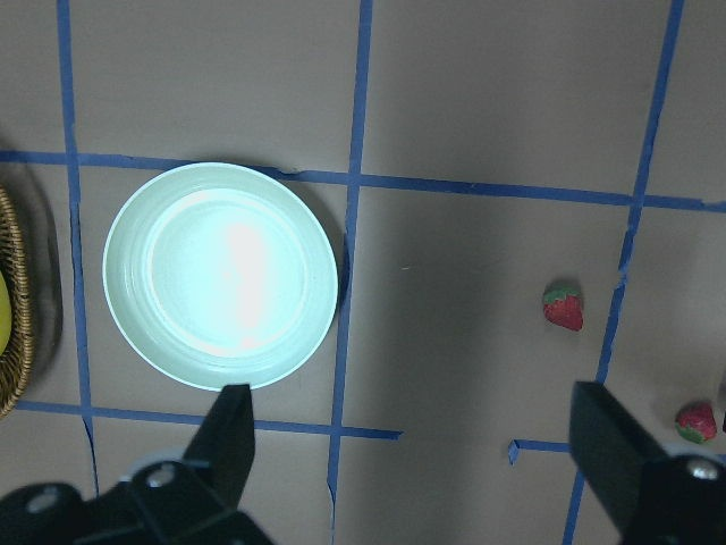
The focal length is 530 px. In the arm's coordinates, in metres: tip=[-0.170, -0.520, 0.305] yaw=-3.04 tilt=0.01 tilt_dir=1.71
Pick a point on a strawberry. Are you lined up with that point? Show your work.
Strawberry: at (563, 305)
Spot straight below the gripper: (393, 239)
Offset right in the picture ≈ 0.138 m
Offset up in the picture ≈ -0.052 m
Picture right, in the arm's axes = (cos(yaw), sin(yaw)) = (cos(-3.04), sin(-3.04)) = (-0.995, -0.101)
Picture up, in the arm's axes = (-sin(yaw), cos(yaw)) = (0.101, -0.995)
Move = offset right × picture right + offset up × picture up = 0.138 × (-0.995, -0.101) + (-0.052) × (0.101, -0.995) = (-0.143, 0.038) m
Goal = tip + move = (-0.170, -0.520) + (-0.143, 0.038) = (-0.313, -0.482) m
Length of the move = √((-0.143)² + 0.038²) = 0.148 m
Lined up (within 0.02 m)? 0.148 ≥ 0.02, so no
